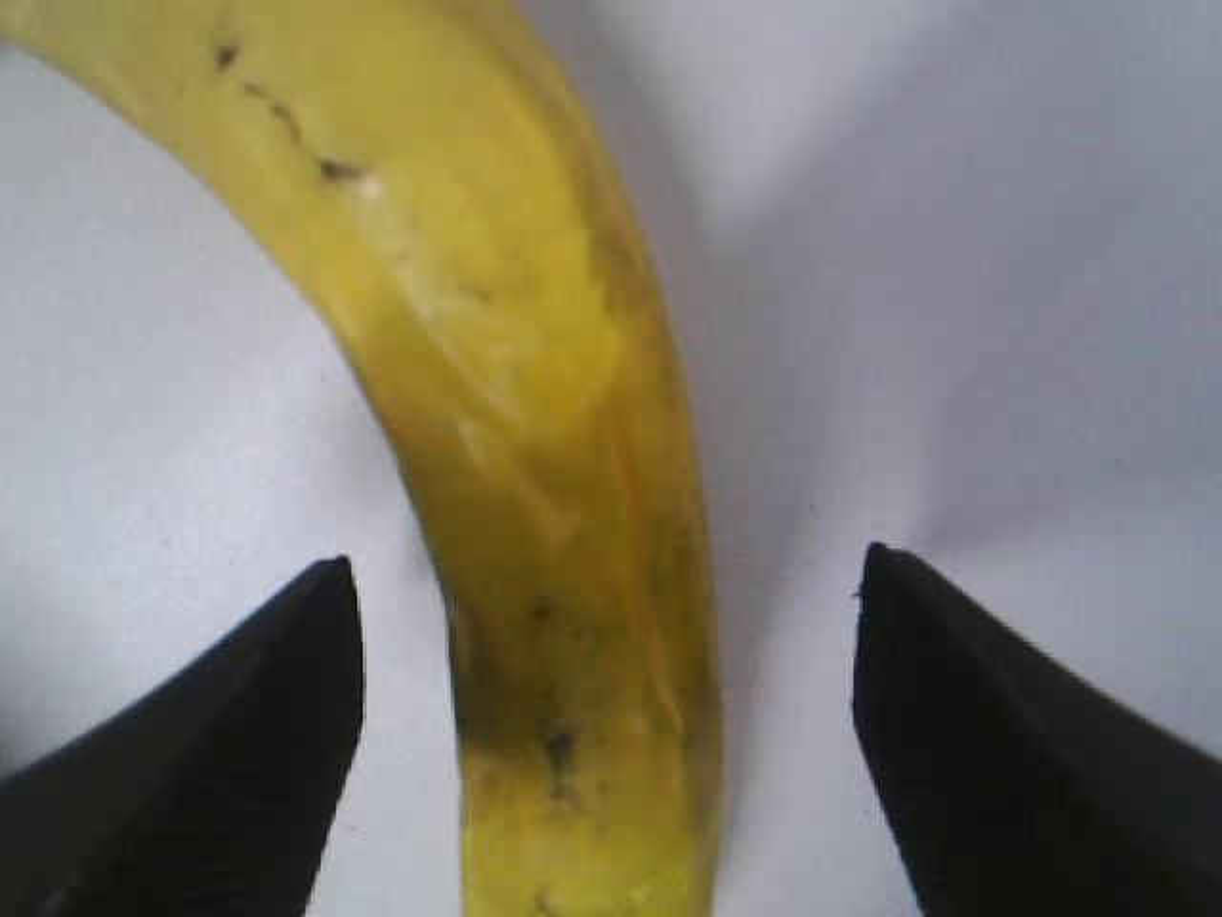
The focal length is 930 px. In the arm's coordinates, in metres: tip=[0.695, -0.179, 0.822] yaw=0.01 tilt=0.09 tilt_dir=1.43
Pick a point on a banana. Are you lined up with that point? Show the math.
Banana: at (405, 148)
Where the gripper would land: (606, 620)
Error right in the picture ≈ -0.018 m
Error up in the picture ≈ 0.059 m
Picture right, in the arm's axes = (cos(yaw), sin(yaw)) = (cos(0.01), sin(0.01)) = (1.000, 0.010)
Picture up, in the arm's axes = (-sin(yaw), cos(yaw)) = (-0.010, 1.000)
Move = error right × picture right + error up × picture up = -0.018 × (1.000, 0.010) + 0.059 × (-0.010, 1.000) = (-0.019, 0.059) m
Target = tip + move = (0.695, -0.179) + (-0.019, 0.059) = (0.676, -0.120) m
Length of the move = √((-0.019)² + 0.059²) = 0.062 m
Lined up (within 0.02 m)? 0.062 ≥ 0.02, so no
